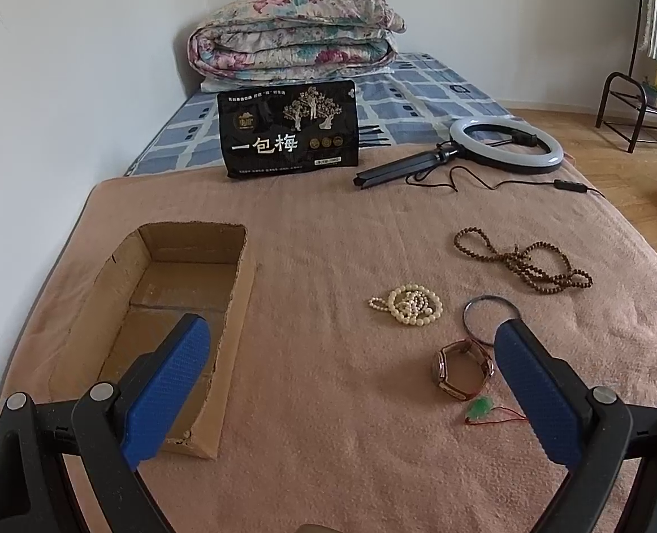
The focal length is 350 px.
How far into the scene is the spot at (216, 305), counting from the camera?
about 38.3 centimeters
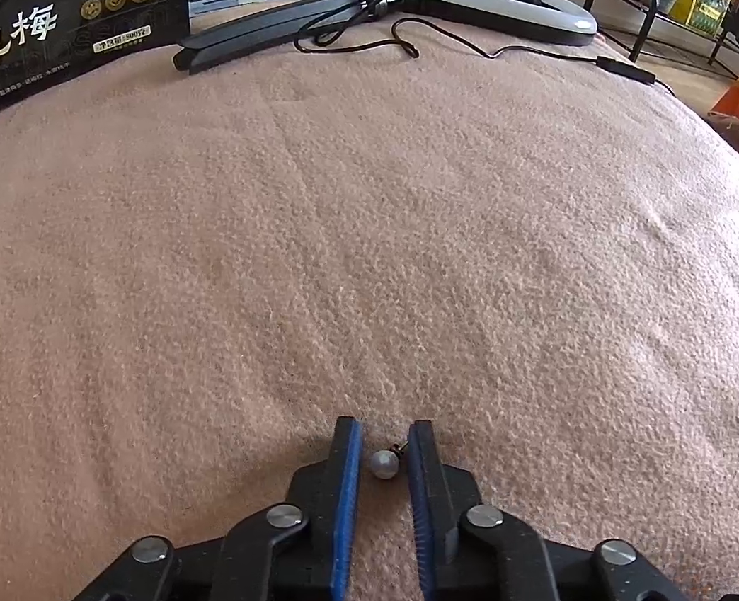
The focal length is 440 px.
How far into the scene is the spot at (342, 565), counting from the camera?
about 6.8 centimeters
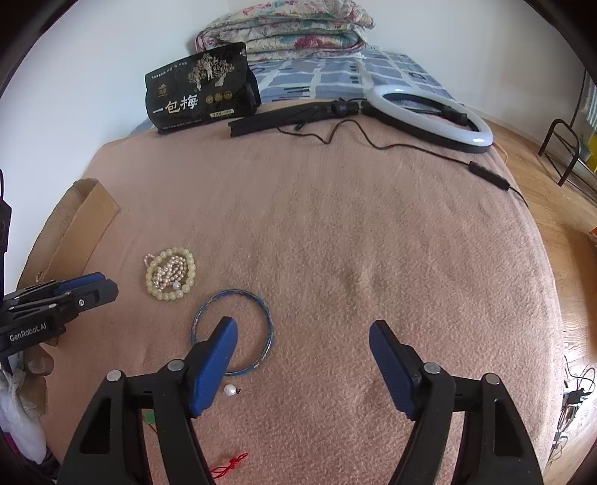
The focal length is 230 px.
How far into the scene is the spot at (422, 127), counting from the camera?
about 25.5 centimeters
